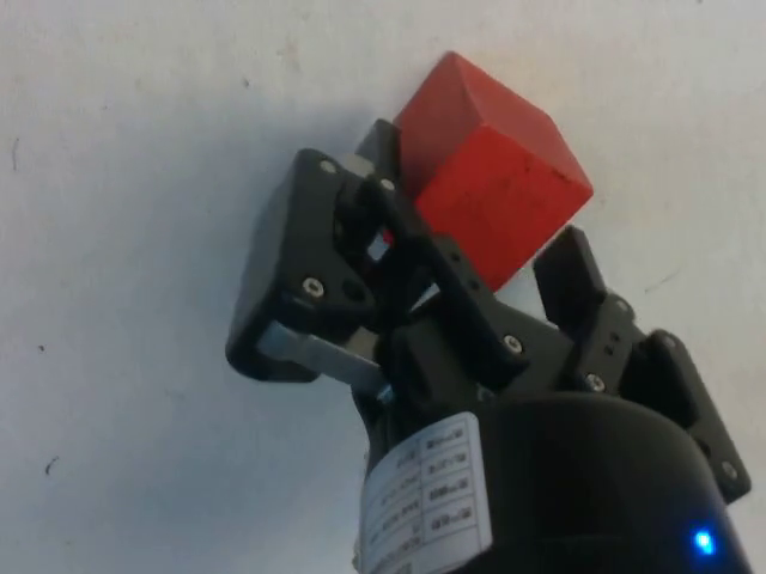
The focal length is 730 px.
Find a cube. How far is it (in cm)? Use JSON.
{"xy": [491, 184], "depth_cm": 21.7}
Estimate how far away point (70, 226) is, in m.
0.267
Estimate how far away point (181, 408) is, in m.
0.341
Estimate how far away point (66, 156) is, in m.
0.248
